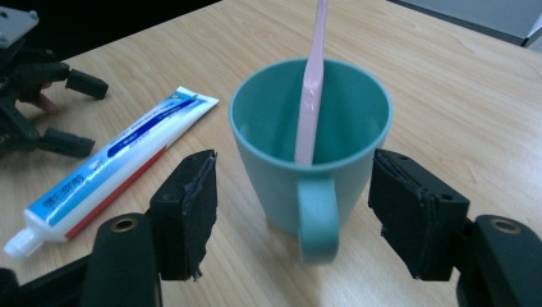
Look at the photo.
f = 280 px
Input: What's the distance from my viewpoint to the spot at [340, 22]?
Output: 40.3 cm
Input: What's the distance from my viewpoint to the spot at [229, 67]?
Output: 35.9 cm
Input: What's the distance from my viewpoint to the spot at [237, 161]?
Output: 25.8 cm
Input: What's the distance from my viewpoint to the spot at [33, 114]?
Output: 33.8 cm
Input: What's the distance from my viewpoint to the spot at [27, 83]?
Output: 28.2 cm
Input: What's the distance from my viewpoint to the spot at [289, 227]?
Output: 18.9 cm
